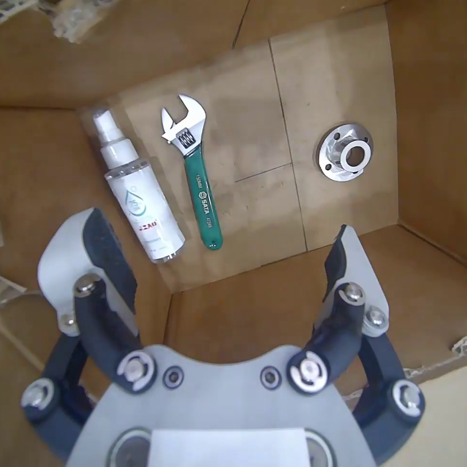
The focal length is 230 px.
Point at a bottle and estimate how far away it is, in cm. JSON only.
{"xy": [131, 178], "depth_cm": 19.2}
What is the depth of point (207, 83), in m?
0.20
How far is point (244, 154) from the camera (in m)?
0.23
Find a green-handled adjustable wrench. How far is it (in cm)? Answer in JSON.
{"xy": [185, 134], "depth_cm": 21.2}
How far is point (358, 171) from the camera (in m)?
0.24
